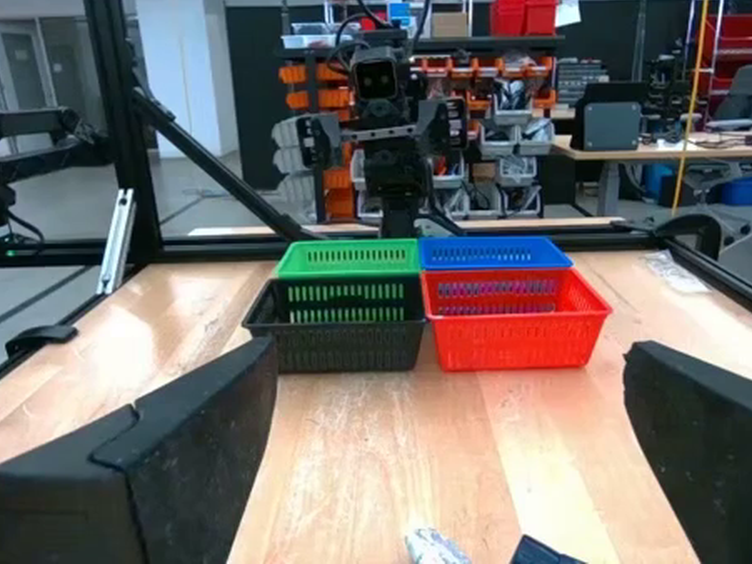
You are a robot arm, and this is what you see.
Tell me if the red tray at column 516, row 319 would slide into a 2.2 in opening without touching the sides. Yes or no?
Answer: No.
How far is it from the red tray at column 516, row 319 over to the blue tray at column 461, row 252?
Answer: Approx. 18.8 cm.
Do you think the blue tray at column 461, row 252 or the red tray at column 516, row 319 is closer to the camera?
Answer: The red tray.
